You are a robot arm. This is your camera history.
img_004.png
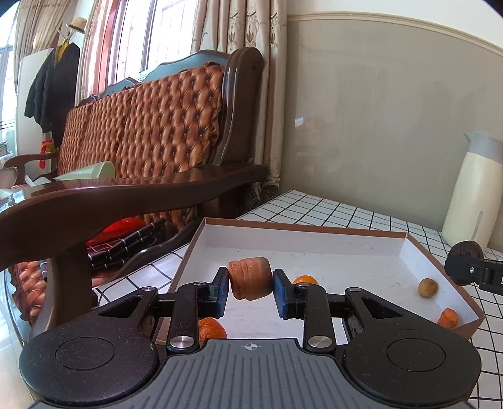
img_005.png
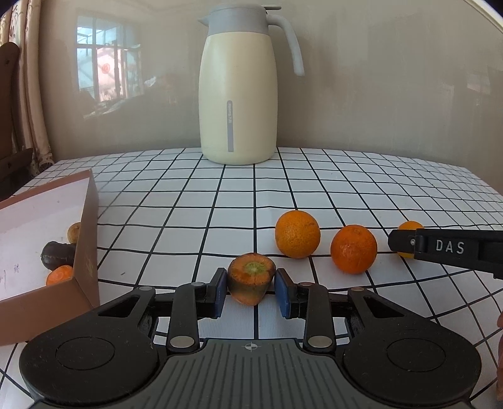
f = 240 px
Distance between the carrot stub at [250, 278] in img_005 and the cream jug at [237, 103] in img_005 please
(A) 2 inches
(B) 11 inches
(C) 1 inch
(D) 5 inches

B

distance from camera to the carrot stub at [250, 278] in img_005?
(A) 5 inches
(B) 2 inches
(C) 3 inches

A

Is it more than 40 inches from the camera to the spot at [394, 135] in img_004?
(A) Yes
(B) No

B

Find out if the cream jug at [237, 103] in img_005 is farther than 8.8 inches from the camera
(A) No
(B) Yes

B

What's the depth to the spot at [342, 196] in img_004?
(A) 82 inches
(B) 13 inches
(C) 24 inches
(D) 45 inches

C

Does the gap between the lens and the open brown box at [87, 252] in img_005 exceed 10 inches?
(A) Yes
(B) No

B

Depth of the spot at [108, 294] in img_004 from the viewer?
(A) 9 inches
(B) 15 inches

A

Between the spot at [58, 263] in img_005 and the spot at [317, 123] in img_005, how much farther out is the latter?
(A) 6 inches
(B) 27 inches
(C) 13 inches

C

